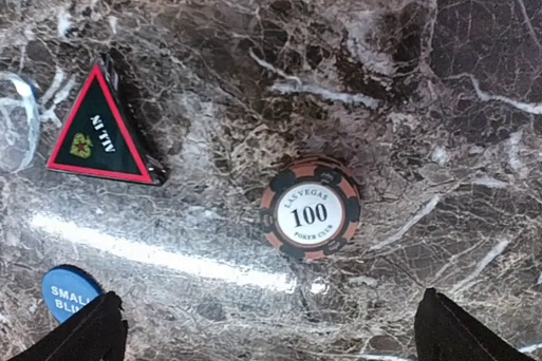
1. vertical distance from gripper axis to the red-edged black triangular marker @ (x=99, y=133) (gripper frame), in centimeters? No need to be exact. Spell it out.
Two centimetres up.
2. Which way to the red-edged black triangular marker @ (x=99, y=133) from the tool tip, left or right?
Left.
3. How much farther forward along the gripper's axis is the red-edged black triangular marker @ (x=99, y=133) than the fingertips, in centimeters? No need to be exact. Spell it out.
Eight centimetres.
